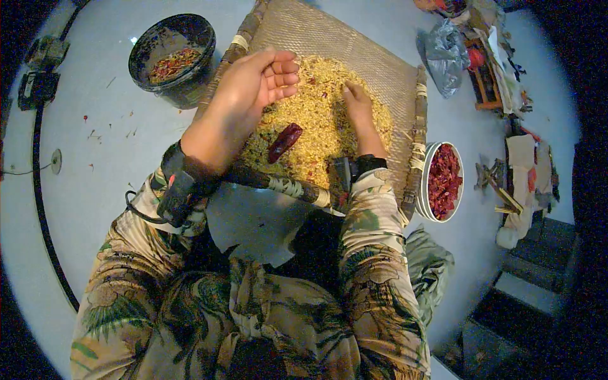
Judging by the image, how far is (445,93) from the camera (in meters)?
0.882

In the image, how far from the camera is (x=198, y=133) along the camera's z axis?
0.175 metres

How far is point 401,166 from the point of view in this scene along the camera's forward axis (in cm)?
47.9

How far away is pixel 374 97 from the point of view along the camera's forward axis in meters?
0.498

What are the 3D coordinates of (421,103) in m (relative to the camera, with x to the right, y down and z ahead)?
(0.407, -0.265, 0.467)

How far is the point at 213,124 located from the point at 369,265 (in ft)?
0.887

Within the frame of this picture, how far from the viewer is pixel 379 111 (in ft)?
1.582

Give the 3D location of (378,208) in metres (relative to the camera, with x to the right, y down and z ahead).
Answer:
(0.144, 0.034, 0.301)

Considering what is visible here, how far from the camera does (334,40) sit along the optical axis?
44.0cm

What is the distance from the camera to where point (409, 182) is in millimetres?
454

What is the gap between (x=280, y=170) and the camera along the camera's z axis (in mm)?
443

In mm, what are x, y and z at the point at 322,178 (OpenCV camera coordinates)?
(73, -23, 453)

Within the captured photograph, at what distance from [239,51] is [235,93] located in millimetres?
226

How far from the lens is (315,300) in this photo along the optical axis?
0.224m
